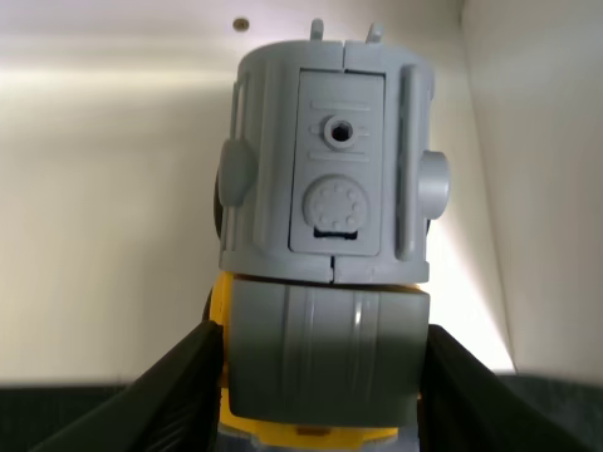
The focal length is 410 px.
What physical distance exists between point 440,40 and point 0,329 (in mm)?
228

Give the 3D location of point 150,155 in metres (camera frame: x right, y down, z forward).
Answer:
(-0.065, -0.030, 0.173)

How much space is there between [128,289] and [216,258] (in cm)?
3.6

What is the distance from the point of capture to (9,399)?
144 mm

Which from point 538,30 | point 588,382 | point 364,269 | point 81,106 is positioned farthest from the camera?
point 81,106

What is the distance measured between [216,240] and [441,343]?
0.10 metres

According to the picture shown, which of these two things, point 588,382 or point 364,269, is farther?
point 588,382

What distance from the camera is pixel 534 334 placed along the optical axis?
151mm

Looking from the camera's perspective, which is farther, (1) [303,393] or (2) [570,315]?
(2) [570,315]

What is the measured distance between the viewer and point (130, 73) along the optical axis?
0.18 metres

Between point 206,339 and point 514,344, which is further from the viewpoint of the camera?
point 514,344

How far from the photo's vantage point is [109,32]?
0.19 m

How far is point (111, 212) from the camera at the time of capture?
6.48 inches

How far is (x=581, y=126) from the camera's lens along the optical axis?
12.9cm

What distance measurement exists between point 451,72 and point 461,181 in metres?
0.06

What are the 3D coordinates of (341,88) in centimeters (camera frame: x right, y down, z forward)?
(0.9, -3.0, 8.8)

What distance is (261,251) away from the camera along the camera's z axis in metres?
0.09

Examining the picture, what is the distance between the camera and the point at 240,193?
90 mm

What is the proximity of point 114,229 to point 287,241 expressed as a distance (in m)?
0.11

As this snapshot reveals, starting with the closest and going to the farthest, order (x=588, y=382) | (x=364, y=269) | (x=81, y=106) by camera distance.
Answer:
1. (x=364, y=269)
2. (x=588, y=382)
3. (x=81, y=106)

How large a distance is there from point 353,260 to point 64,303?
0.12m

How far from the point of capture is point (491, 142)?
0.18m

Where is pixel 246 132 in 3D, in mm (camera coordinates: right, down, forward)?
(-13, -21, 93)
